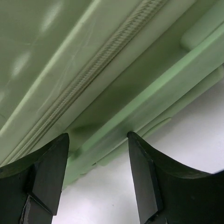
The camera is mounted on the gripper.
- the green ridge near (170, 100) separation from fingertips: 63 millimeters.
